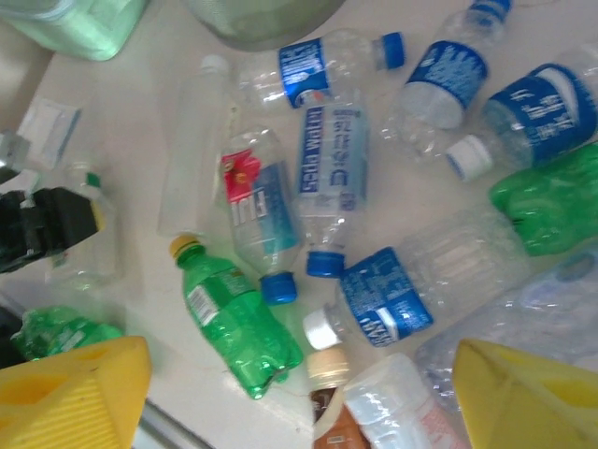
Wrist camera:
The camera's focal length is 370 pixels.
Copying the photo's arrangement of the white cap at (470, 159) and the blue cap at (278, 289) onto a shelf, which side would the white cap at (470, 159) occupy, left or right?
Right
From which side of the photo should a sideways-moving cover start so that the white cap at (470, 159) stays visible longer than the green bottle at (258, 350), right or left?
Left
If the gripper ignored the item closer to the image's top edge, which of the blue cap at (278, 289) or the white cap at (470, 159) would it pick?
The blue cap
